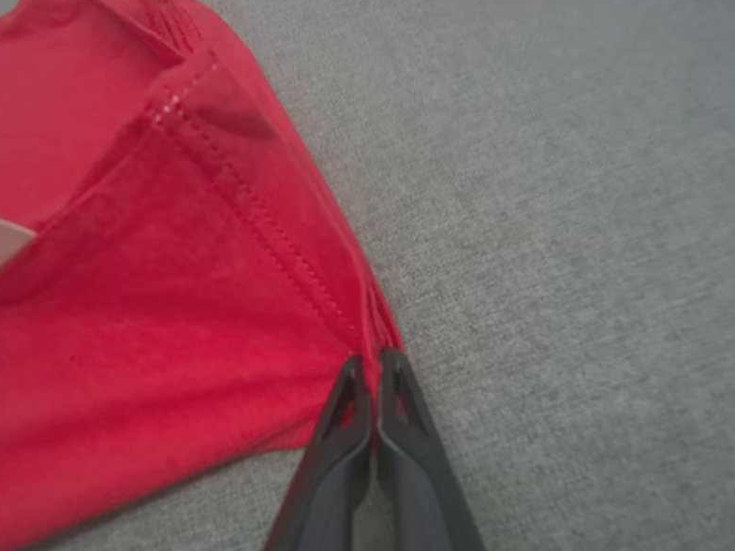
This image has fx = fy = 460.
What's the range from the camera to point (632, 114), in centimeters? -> 11.9 cm
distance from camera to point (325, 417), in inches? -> 3.2 in
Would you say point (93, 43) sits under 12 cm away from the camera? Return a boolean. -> false
